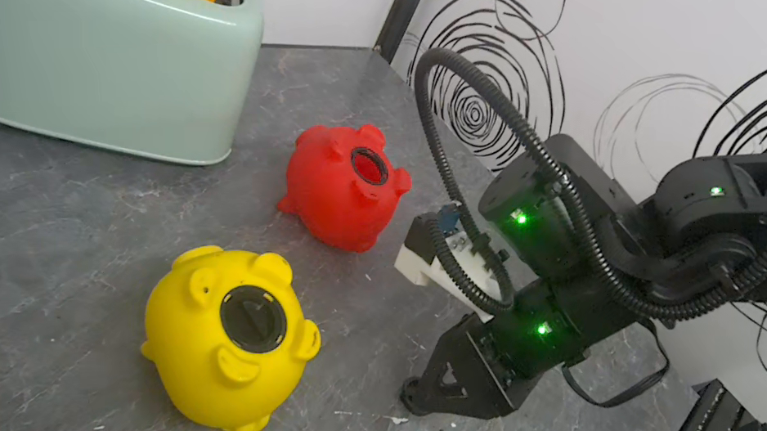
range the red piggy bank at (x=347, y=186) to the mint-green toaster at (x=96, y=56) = 22.7 cm.
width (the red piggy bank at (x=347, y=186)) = 11.0 cm.
